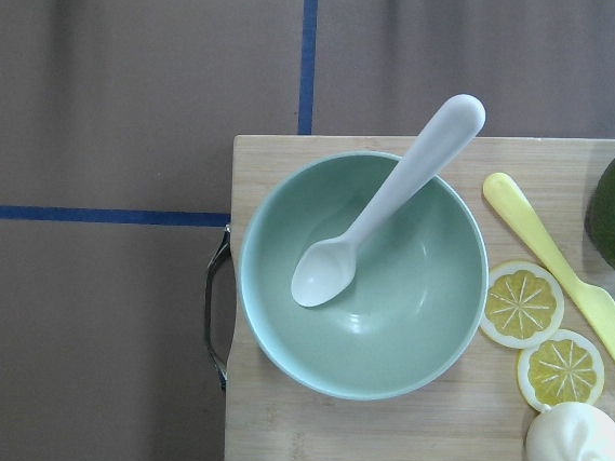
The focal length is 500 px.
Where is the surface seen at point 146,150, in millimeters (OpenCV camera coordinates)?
(-118, -59, 372)

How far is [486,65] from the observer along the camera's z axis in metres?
0.355

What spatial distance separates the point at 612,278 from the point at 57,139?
0.410 m

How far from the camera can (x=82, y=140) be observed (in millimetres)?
375

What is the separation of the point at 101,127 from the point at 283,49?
0.147 m

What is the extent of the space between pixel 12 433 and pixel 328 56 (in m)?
0.362

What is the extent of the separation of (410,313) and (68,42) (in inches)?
12.48

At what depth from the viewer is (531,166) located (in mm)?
343

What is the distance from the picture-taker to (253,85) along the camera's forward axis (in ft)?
1.204

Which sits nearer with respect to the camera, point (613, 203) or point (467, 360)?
point (613, 203)

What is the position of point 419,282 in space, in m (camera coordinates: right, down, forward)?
(0.071, 0.033, 0.315)

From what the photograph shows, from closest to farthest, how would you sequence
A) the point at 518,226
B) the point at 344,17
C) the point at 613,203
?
the point at 613,203
the point at 518,226
the point at 344,17

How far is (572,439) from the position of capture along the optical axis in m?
0.309

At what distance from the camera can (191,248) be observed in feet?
1.206

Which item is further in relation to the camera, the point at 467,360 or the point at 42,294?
the point at 42,294

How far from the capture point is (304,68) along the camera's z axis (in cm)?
36.4

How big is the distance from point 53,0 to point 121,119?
0.346ft

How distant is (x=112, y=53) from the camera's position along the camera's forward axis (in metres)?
0.375

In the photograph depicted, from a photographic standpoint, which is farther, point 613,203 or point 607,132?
point 607,132

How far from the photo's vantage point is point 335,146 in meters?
0.347

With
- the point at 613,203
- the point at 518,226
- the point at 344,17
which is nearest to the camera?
the point at 613,203

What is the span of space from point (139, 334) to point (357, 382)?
6.84 inches

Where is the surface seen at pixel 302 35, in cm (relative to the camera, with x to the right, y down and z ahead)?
(-0.4, -14.3, 36.6)
